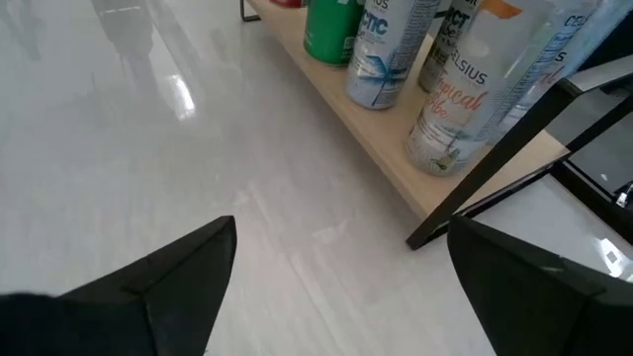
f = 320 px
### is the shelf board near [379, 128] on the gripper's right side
yes

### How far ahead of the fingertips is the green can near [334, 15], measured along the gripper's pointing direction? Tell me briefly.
Around 24.9cm forward.

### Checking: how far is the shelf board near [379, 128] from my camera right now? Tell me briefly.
It's roughly 30.5cm from the lens.

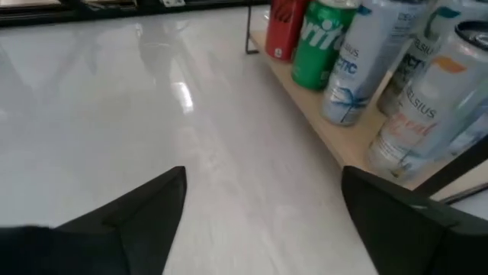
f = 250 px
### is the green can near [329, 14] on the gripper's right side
yes

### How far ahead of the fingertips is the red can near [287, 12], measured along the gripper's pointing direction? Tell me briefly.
Around 31.0cm forward.

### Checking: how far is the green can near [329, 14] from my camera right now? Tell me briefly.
It's roughly 29.2cm from the lens.

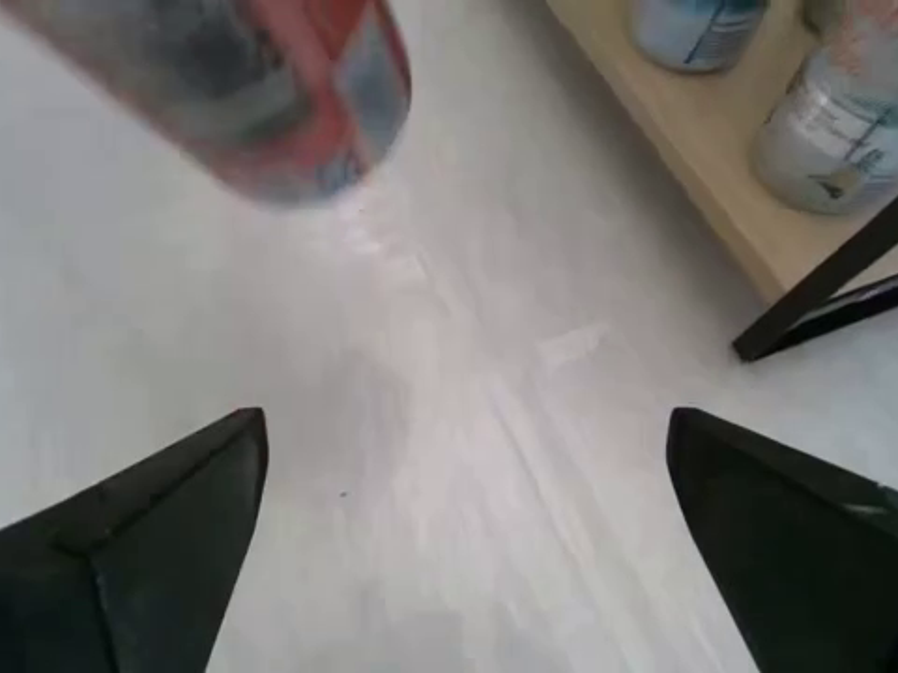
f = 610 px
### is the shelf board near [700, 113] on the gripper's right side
yes

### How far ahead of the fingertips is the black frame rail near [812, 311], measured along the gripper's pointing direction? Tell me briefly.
Around 12.3cm forward.

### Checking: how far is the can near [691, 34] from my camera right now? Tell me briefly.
It's roughly 26.7cm from the lens.

